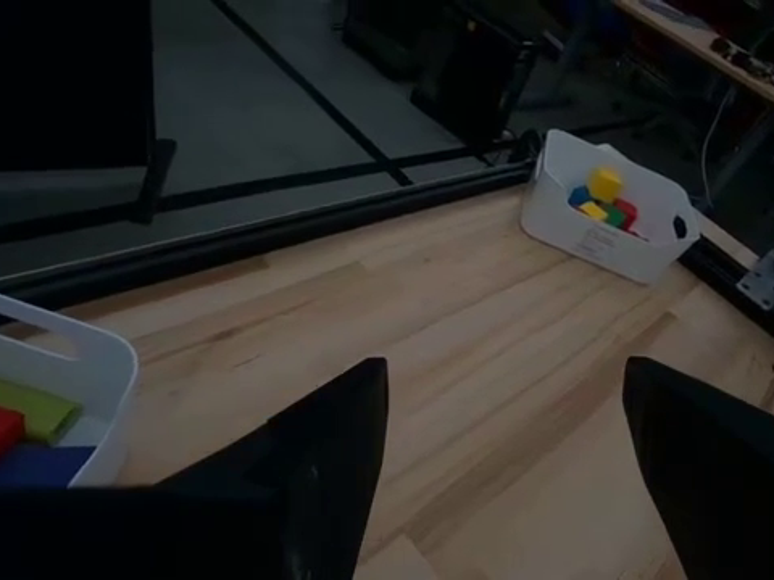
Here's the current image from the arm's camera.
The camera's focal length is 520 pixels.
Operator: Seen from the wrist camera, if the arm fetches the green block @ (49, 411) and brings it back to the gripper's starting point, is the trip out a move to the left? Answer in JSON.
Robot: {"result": "yes"}
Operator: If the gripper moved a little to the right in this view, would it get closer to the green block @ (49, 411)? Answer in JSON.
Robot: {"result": "no"}
